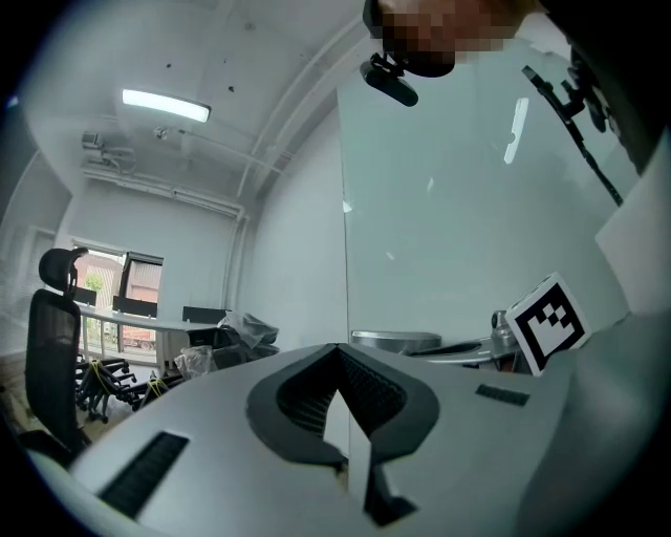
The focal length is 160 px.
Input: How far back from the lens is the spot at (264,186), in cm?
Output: It's 296.4 centimetres away.
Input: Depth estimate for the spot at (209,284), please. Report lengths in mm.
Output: The spot at (209,284) sits about 2355 millimetres away.
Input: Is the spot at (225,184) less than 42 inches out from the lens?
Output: no
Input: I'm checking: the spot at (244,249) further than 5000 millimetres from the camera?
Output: no
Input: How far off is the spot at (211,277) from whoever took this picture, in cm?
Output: Somewhere near 240.1 centimetres.
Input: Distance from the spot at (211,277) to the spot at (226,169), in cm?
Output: It comes to 215.9 centimetres.
